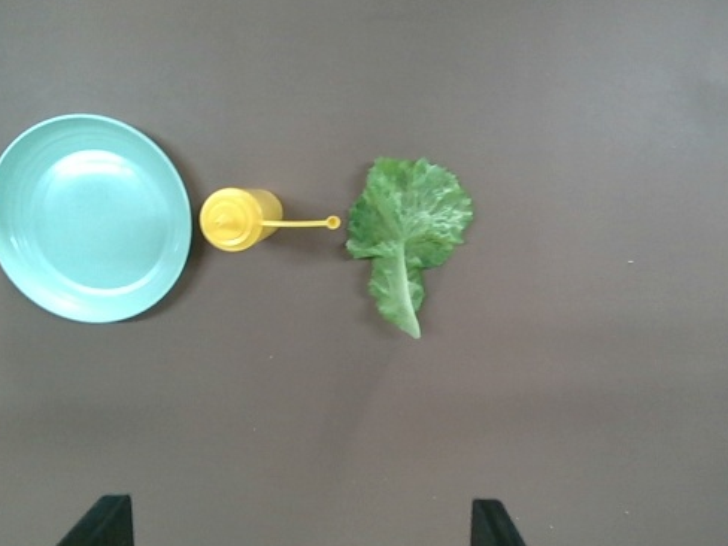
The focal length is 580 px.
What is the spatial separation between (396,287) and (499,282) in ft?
0.363

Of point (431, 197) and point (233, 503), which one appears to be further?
point (233, 503)

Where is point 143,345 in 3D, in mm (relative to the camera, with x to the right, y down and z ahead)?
(-230, 76, 592)

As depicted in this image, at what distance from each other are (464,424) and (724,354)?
11.08 inches

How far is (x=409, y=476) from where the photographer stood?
62.0 cm

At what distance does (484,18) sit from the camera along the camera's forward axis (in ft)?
1.827

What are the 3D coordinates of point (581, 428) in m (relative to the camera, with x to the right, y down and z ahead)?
(0.233, 0.168, 0.618)

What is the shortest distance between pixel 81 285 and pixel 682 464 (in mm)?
666

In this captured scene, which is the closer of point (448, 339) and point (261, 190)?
point (261, 190)

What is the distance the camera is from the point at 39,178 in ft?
1.823

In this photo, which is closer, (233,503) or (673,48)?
(673,48)

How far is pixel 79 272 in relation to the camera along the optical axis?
1.876ft

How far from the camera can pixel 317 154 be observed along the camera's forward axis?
22.45 inches

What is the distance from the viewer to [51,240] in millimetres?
566

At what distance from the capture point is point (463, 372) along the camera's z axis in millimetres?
606

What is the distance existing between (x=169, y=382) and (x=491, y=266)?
35.6cm

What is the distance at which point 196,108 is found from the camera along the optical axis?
22.05 inches

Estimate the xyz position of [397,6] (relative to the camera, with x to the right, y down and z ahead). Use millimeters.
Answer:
(31, -249, 553)

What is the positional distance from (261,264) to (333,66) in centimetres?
20.4

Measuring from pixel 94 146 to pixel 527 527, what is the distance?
23.82 inches

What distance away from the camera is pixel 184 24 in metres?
0.549
